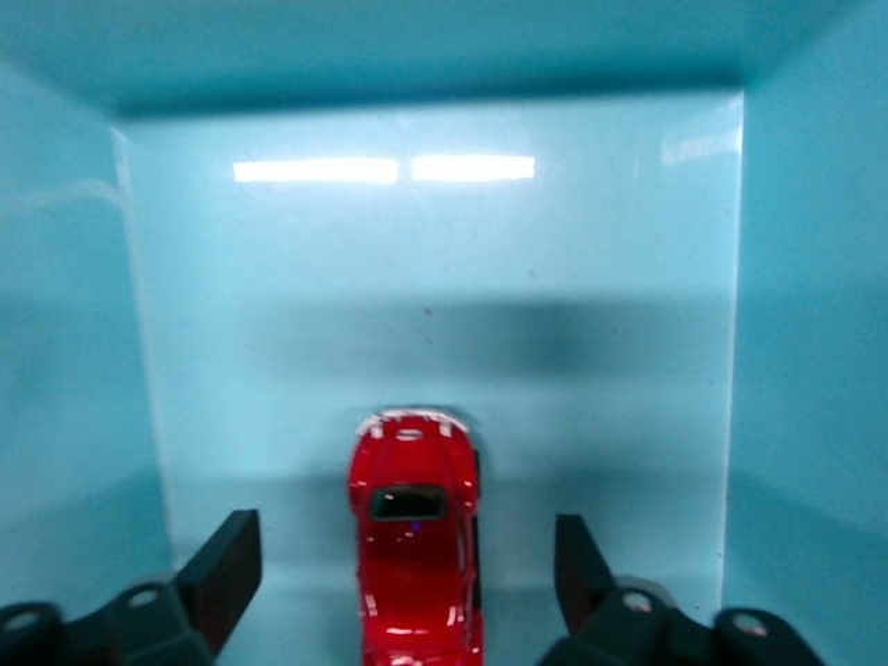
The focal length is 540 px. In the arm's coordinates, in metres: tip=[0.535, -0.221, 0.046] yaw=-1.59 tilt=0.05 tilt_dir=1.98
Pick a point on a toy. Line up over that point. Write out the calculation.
Toy: pixel (414, 484)
Spot straight below the gripper: (413, 525)
Error right in the image ≈ 0.001 m
Error up in the image ≈ 0.012 m
Image right, in the arm's axes = (cos(yaw), sin(yaw)) = (cos(-1.59), sin(-1.59)) = (-0.019, -1.000)
Image up, in the arm's axes = (-sin(yaw), cos(yaw)) = (1.000, -0.019)
Move = error right * image right + error up * image up = 0.001 * (-0.019, -1.000) + 0.012 * (1.000, -0.019) = (0.012, -0.001) m
Goal = tip + move = (0.535, -0.221) + (0.012, -0.001) = (0.547, -0.222) m
Distance to move = sqrt(0.012^2 + (-0.001)^2) = 0.012 m
Lined up already (within 0.02 m)? 0.012 < 0.02, so yes
